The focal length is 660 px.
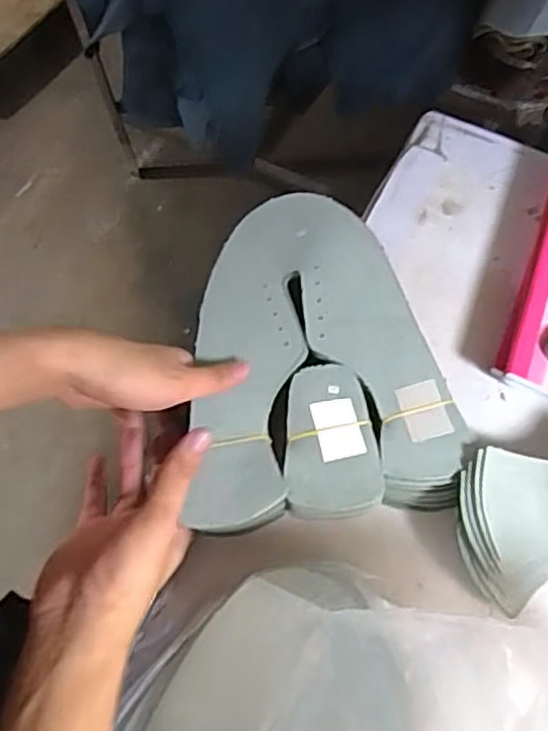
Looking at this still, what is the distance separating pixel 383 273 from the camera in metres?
0.527

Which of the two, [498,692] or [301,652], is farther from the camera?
[498,692]

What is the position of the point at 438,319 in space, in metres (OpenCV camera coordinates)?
(0.144, -0.042, 0.573)

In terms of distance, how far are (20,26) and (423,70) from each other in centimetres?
134.0

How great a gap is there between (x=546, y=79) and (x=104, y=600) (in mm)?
869

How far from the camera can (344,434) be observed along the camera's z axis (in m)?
0.492

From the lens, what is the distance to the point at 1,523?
1.498 meters

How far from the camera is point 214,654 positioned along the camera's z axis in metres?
0.424

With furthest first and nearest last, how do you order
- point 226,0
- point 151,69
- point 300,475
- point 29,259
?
point 29,259, point 151,69, point 226,0, point 300,475

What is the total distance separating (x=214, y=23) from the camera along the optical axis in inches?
35.72

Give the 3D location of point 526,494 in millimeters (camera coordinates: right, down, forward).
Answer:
(176, 87, 472)

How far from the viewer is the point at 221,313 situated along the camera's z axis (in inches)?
21.12

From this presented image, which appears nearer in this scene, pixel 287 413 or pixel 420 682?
pixel 420 682

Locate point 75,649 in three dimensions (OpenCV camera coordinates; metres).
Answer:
(-0.104, 0.146, 0.389)

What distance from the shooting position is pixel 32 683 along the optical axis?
0.382 m

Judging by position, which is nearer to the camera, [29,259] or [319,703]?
[319,703]

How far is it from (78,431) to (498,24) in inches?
45.47

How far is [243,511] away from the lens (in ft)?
1.539

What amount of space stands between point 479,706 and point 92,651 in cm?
22.5

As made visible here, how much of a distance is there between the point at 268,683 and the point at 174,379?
185 millimetres

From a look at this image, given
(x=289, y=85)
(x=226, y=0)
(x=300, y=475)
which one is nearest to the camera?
(x=300, y=475)

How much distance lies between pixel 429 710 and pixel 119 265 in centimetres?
141.1

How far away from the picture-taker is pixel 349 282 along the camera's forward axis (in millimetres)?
528
